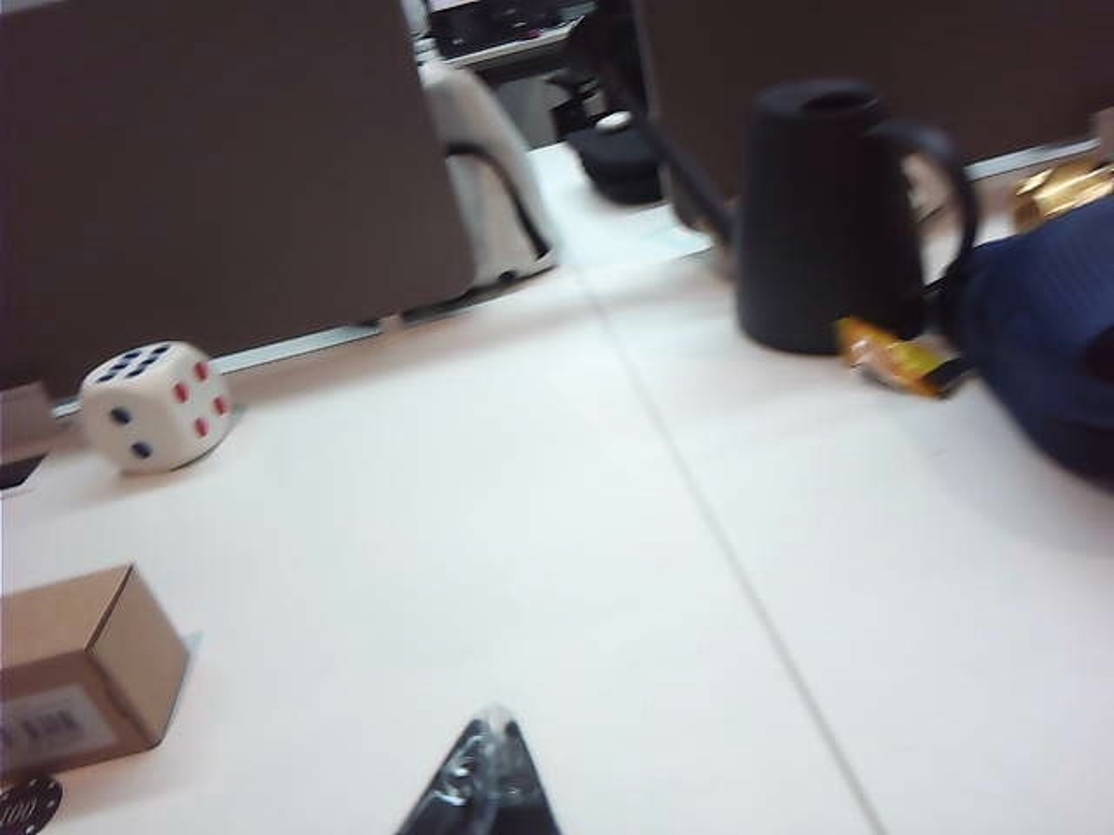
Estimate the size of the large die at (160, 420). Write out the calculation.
Physical span ≈ 10.2 cm
Opposite edges: (130, 352), (181, 465)
Span in the image = √((181 - 130)² + (465 - 352)²) = 124 px
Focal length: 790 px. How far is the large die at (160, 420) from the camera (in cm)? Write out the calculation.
Distance = focal length · physical span / span in the image = 790 · 10.2 / 124 = 65.0 cm
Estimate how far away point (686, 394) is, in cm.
57.2
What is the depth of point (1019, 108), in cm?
77.1
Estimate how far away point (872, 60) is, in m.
0.728
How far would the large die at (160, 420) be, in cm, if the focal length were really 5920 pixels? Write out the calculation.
Distance = focal length · physical span / span in the image = 5920 · 10.2 / 124 = 487.0 cm
